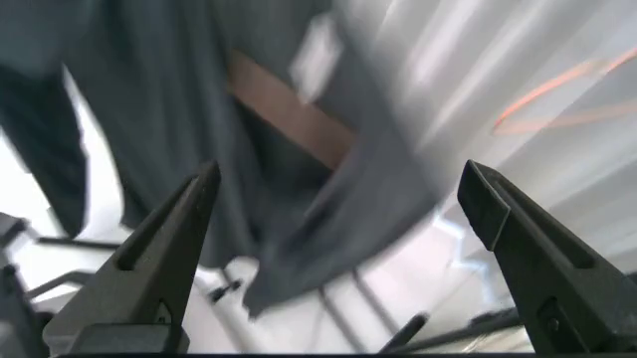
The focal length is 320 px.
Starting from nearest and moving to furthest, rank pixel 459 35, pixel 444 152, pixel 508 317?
pixel 508 317, pixel 459 35, pixel 444 152

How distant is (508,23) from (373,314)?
39.07 inches

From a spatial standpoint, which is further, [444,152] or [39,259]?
[444,152]

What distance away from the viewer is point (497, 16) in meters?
0.931

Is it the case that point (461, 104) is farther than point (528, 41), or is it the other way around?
point (461, 104)

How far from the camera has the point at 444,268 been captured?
1249 mm

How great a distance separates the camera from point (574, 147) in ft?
2.945

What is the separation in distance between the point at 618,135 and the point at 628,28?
256mm

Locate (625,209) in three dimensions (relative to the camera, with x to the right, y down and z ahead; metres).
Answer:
(0.824, 0.081, 0.839)

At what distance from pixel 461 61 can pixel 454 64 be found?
2.7 cm

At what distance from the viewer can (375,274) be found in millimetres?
1166

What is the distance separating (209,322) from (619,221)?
118.2 cm

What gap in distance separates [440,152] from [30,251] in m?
1.387

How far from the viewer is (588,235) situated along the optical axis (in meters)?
0.929

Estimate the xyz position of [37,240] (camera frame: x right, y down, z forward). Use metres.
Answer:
(-0.808, 0.179, 0.928)

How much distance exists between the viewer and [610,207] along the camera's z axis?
0.863 m

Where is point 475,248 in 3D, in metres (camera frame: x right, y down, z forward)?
(0.621, 0.269, 1.238)

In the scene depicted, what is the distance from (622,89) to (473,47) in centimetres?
40.5

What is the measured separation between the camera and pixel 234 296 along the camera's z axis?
3.295ft

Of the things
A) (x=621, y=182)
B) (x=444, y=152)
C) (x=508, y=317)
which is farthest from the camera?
(x=444, y=152)

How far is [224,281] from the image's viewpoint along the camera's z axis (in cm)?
101.2

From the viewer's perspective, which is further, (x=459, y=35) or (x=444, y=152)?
(x=444, y=152)

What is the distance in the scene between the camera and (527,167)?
1.020m
